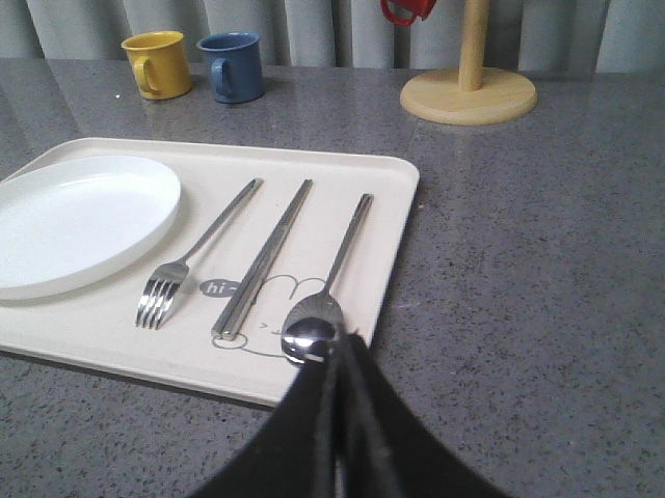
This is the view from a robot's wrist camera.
how far is the spot at pixel (653, 53) from the spot at pixel (344, 80) in real life
Give it in meters. Leave out the unit.
Answer: 0.363
What is the depth value of the spot at pixel (580, 51)? Give it in meters. Leave out the unit.
Answer: 0.630
If I'm looking through this camera, how far away is the spot at pixel (395, 462)? Give it in meters. Leave out the unit.
Answer: 0.068
The spot at pixel (212, 212) is how far from the camera? Give it in meters. Leave out the unit.
Answer: 0.428
